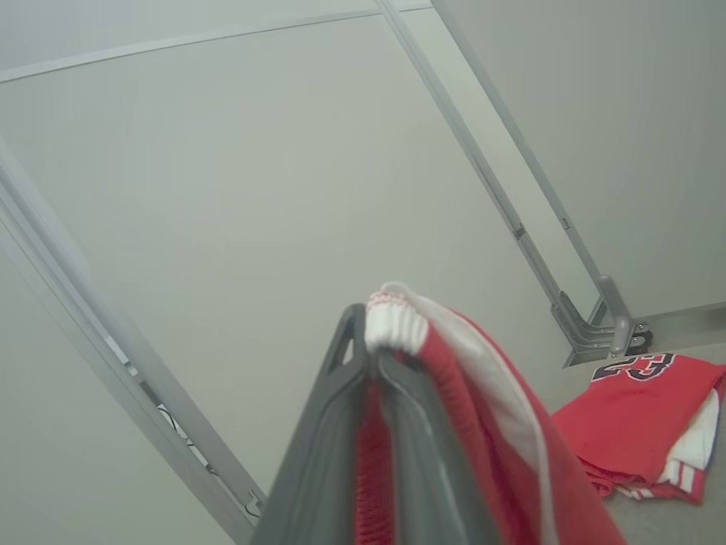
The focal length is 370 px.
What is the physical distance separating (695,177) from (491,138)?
20.70 inches

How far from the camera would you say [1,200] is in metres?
0.501

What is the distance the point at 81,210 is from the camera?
55.6 cm

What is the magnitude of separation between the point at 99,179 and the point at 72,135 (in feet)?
0.249

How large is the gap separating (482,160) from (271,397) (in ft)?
2.746

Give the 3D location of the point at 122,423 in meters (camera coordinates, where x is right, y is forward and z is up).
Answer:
(-0.338, 0.519, -0.213)

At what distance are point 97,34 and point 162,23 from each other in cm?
12.1

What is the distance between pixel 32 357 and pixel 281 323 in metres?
0.350

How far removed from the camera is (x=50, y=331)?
19.50 inches

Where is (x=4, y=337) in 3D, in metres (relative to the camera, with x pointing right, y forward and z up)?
(-0.455, 0.468, -0.082)

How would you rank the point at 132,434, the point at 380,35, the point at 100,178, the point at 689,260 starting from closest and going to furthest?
the point at 132,434 < the point at 100,178 < the point at 689,260 < the point at 380,35

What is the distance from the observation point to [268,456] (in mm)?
609

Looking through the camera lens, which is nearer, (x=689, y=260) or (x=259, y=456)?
(x=259, y=456)

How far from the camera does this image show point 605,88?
75.3cm

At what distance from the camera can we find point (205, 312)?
618mm

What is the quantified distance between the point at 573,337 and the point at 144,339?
3.567ft

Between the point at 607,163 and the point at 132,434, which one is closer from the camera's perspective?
the point at 132,434

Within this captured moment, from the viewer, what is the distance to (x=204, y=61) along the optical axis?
73.4 centimetres

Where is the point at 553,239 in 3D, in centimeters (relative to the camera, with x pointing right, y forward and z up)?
(54.9, 103.7, 9.4)

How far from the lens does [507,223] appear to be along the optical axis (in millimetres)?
1121

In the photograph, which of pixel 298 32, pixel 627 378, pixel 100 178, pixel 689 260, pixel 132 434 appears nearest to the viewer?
pixel 627 378

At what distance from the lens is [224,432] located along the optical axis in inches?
23.10

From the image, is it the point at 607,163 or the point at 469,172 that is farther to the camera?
the point at 469,172
